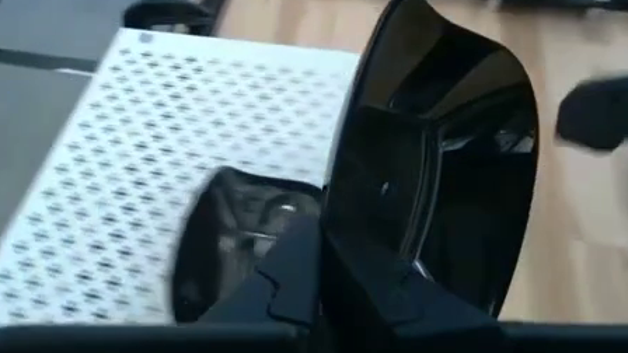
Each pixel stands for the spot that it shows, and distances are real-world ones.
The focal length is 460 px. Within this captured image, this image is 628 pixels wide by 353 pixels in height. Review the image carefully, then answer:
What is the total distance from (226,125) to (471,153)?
161 mm

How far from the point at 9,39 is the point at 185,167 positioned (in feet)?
6.17

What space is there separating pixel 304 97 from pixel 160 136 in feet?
0.30

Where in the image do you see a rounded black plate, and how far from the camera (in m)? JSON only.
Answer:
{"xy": [433, 167], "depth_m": 0.138}

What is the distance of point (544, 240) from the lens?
0.38 metres

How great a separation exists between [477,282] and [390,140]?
0.06 metres

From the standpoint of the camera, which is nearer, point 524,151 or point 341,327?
point 341,327

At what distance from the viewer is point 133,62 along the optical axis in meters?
0.29

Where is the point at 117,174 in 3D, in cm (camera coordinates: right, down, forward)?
(-11.1, -0.1, 24.8)

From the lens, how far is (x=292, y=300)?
6.6 centimetres

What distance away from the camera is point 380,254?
0.08 m

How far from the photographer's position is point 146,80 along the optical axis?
0.933ft

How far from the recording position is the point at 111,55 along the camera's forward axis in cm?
29.5

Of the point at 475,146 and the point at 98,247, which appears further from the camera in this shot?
the point at 98,247

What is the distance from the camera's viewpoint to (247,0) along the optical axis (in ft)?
1.74

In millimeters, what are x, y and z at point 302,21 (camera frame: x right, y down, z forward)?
(-14, -178, 515)

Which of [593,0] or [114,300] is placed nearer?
[114,300]

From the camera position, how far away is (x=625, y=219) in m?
0.39
